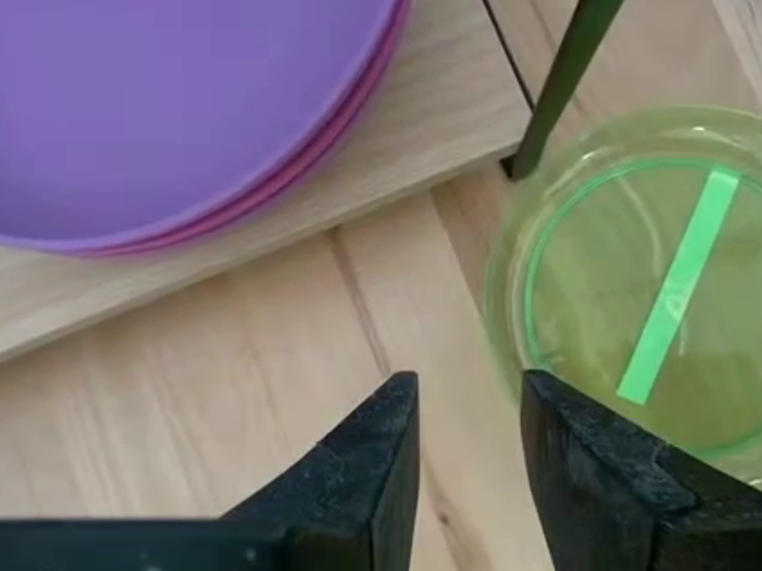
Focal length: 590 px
[request] lateral/vertical alignment correction for the purple plate at (74, 105)
Measure in cm. Just the number. Positive means right and down.
[reply] (-13.2, -5.1)
[request] How far would the fingers have to move in a straight line to touch the green plate at (694, 276)? Measure in cm. Just the number.
[reply] 16.4
[request] how far forward along the gripper's pointing direction is the purple plate at (74, 105) relative to the finger tips
Measure in cm. Just the number.
[reply] 11.9
